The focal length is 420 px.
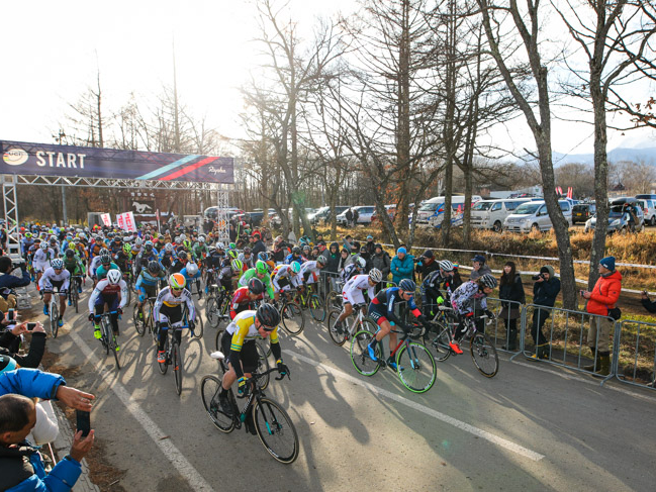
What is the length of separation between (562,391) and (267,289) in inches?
212

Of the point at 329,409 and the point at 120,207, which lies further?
the point at 120,207

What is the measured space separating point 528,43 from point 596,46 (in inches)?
52.9

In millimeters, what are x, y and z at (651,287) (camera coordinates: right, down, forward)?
(9135, 1173, 12094)

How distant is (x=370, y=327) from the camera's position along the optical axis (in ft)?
28.9

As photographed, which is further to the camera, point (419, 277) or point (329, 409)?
point (419, 277)

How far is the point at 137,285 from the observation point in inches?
343

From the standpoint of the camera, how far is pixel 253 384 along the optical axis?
15.4ft

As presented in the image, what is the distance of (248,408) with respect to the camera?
479cm

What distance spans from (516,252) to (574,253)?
6.58 ft

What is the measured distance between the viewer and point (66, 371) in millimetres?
7330

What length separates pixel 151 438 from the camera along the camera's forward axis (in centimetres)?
512

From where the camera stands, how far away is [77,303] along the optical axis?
12.0m

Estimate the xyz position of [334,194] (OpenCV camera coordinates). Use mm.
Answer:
(339, -3049, 24682)

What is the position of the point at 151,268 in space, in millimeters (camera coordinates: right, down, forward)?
(-3535, 445, 8199)

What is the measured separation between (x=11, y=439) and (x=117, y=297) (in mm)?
6275

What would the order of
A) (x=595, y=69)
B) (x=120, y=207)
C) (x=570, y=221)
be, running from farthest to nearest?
1. (x=120, y=207)
2. (x=570, y=221)
3. (x=595, y=69)

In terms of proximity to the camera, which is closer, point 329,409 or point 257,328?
point 257,328

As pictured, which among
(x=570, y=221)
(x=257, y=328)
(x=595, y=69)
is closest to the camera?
(x=257, y=328)

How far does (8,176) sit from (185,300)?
56.8ft

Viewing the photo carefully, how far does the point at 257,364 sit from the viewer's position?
16.8ft

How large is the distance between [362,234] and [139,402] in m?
20.3

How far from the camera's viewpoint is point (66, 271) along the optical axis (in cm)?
963
